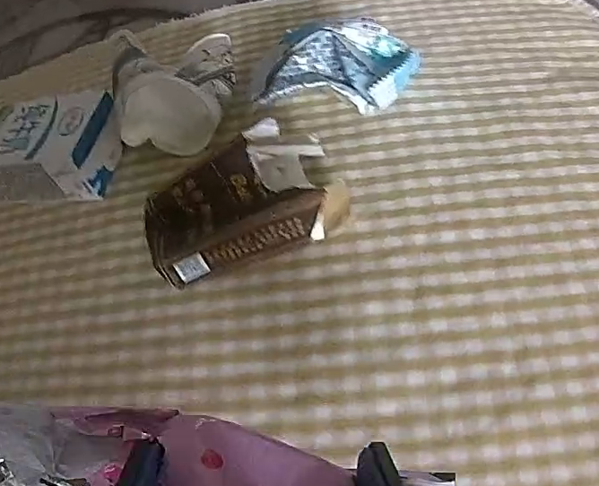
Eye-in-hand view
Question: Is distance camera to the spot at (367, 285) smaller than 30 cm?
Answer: yes

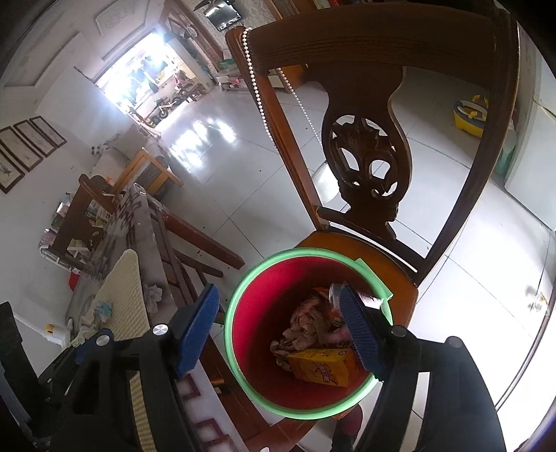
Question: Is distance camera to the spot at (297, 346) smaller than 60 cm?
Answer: yes

